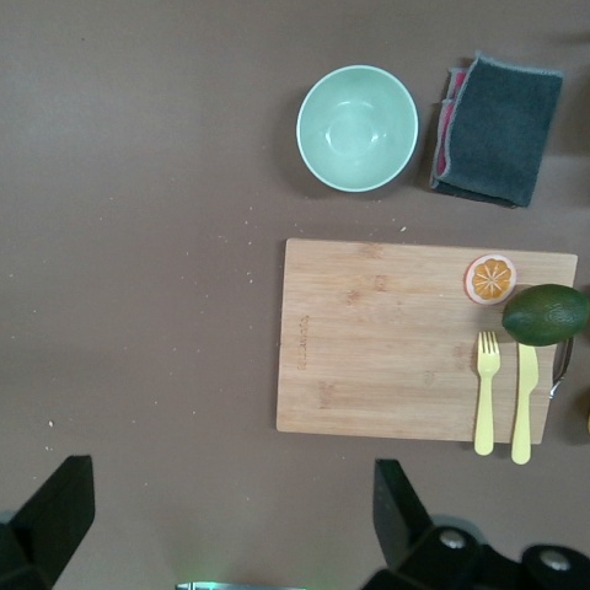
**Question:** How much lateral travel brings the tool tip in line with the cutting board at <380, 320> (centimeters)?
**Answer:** 14.3 centimeters right

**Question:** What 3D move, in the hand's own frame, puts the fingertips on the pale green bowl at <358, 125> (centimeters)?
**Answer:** 10.8 centimeters right, 20.0 centimeters up, 36.4 centimeters forward

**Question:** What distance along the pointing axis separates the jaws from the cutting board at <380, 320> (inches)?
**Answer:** 15.3 inches

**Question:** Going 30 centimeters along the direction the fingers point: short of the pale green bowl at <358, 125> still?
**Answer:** yes

